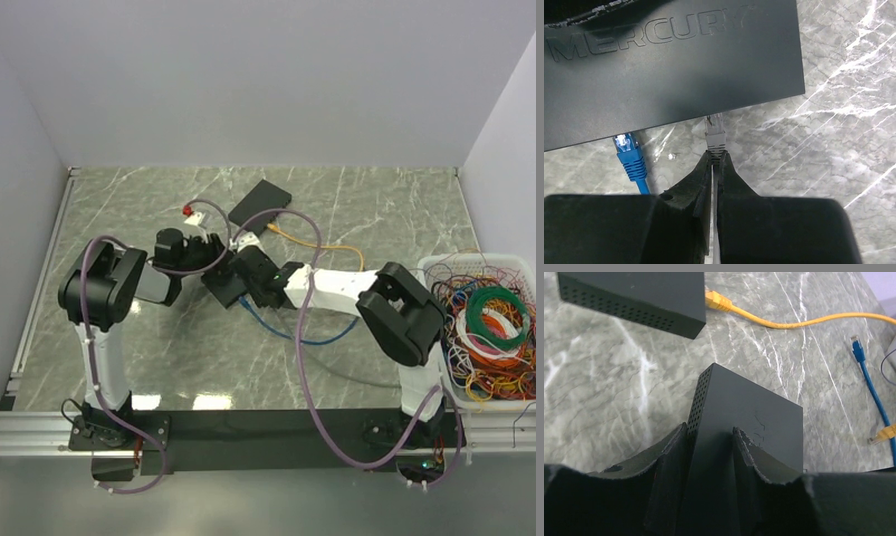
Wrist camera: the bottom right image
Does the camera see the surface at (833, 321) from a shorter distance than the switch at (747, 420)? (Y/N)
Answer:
N
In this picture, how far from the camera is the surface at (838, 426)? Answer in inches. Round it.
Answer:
~11 inches
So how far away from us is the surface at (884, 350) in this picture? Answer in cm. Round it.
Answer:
~44 centimetres
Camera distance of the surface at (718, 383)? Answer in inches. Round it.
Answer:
~6 inches
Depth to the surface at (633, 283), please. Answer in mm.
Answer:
~149 millimetres
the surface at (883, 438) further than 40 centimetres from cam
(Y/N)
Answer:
N
